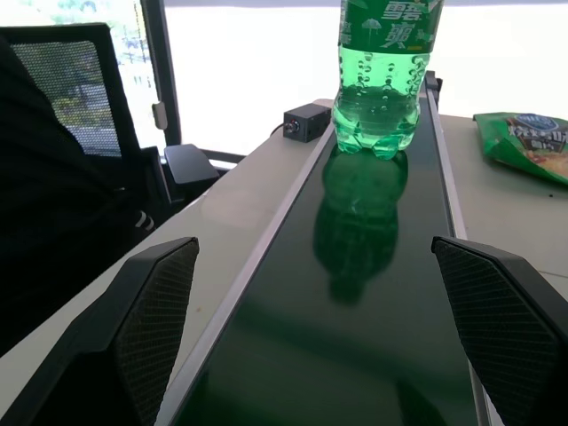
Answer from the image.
From the lens, the spot at (145, 163) is about 80 centimeters away.
Between the black chair located at (75, 74) and the spot at (514, 124), the lens is nearest to the spot at (514, 124).
The direct distance between the spot at (497, 318) and the black chair located at (75, 74) works out to 88 centimeters.
Between the spot at (497, 318) and the spot at (200, 139), the greater distance from the camera belongs to the spot at (200, 139).
In camera coordinates, the spot at (226, 326) has a depth of 12 centimeters.
Seen from the camera, the spot at (562, 343) lies at a depth of 6 centimeters.
The range from the camera to the spot at (518, 378) is 7 centimeters.
A string stretched from the spot at (145, 163) to the spot at (518, 378) would measure 83 centimeters.
